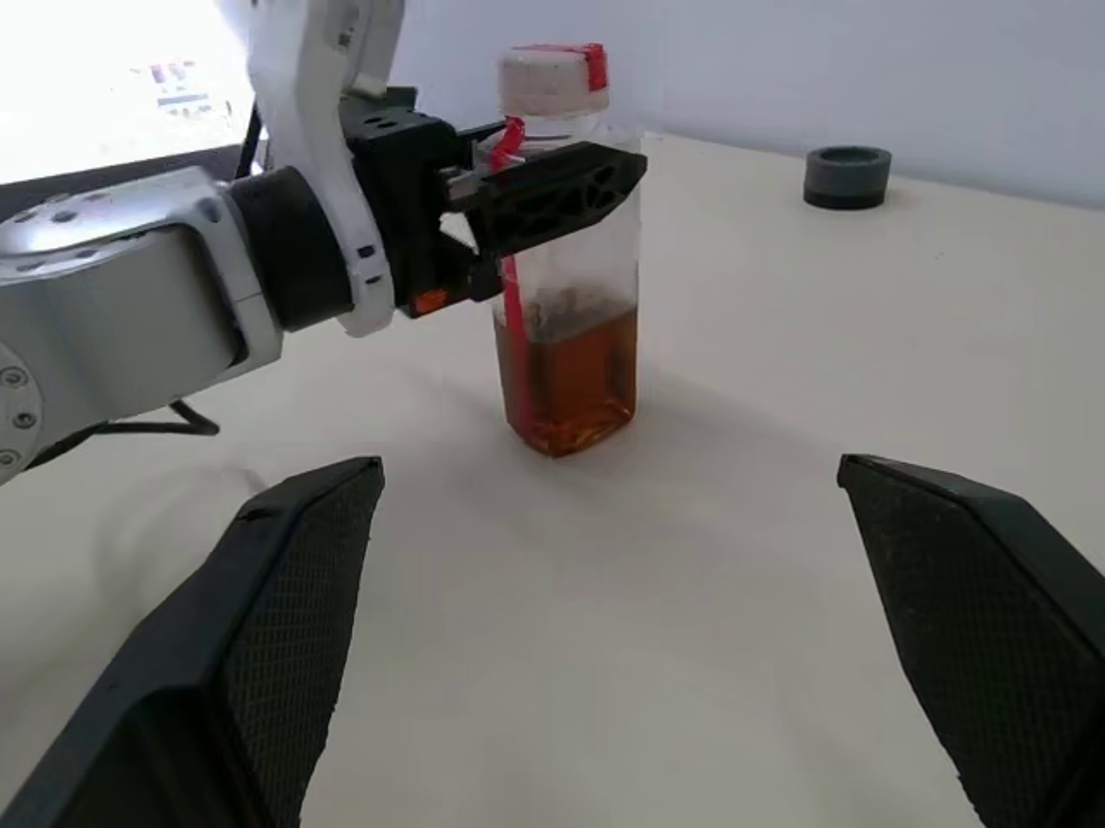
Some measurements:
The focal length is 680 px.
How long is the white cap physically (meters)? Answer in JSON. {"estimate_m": 0.034}
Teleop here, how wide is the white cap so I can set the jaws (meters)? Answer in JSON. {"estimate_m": 0.022}
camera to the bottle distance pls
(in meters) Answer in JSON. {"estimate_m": 0.258}
